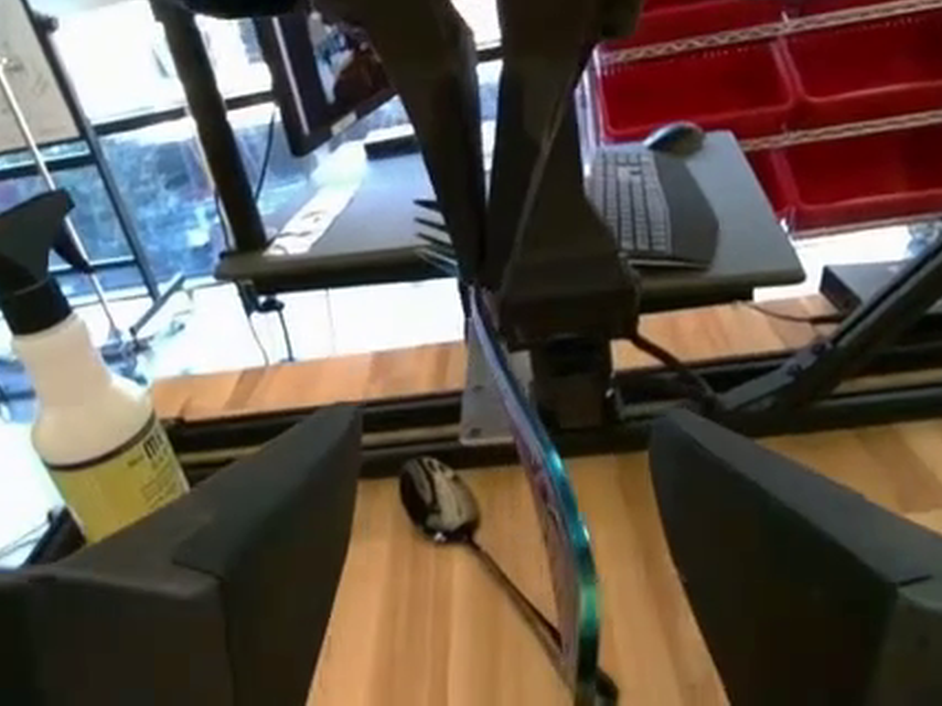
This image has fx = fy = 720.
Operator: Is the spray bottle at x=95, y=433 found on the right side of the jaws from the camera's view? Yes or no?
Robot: No.
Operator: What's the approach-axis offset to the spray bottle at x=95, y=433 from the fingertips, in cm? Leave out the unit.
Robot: 26.8
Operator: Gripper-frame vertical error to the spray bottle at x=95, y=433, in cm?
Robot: 15.0 down
